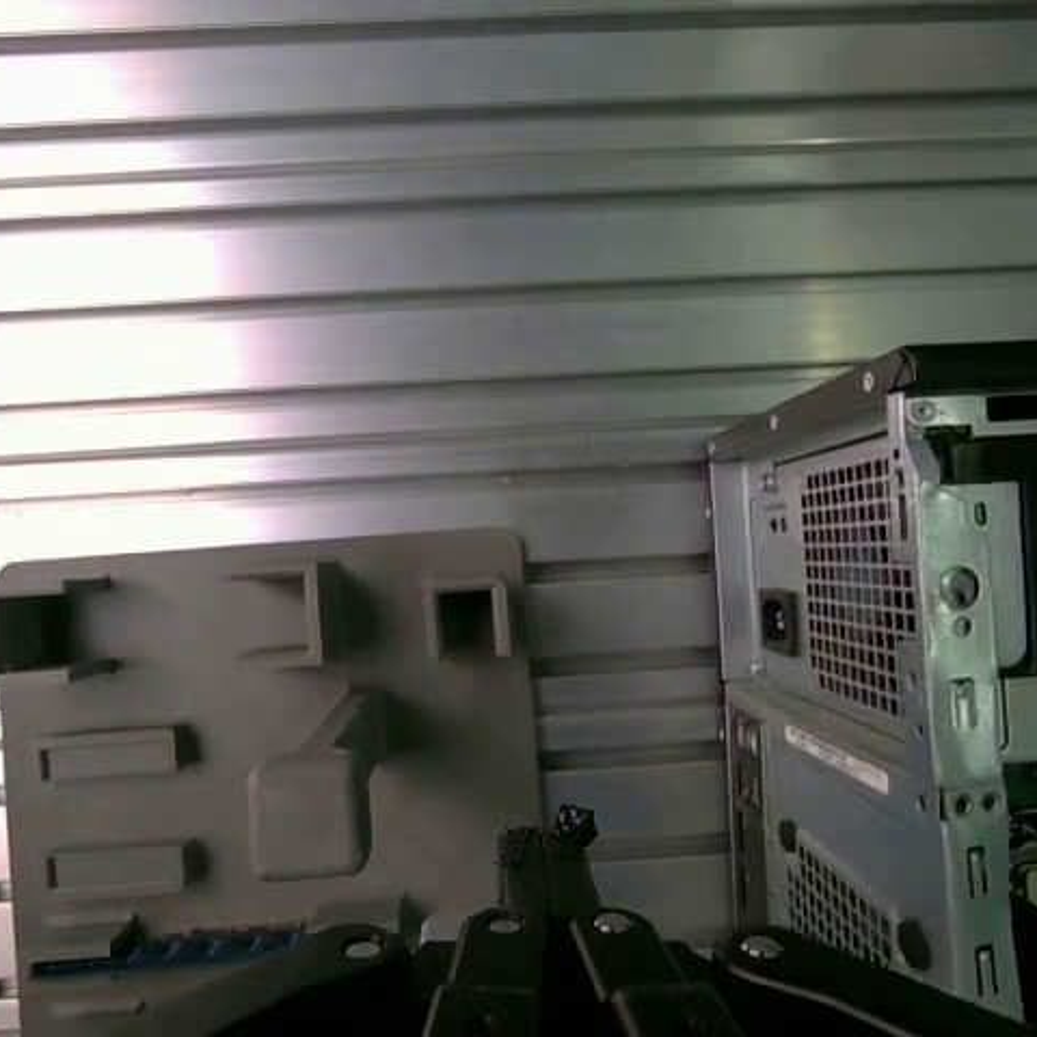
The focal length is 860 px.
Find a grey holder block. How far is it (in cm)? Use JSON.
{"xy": [310, 793], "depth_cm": 21.3}
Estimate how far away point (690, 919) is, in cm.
35.9
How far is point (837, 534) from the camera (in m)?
0.273
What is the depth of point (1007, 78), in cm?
37.3
